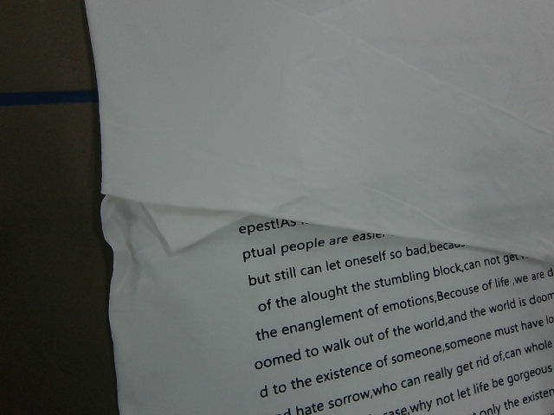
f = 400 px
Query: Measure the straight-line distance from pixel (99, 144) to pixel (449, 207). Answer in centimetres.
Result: ~31 centimetres.
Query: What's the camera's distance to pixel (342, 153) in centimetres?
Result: ~36 centimetres.
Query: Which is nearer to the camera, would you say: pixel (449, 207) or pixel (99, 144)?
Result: Pixel (99, 144).
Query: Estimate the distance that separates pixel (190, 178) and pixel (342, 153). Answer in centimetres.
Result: ~14 centimetres.
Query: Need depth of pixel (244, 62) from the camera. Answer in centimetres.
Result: ~35 centimetres.
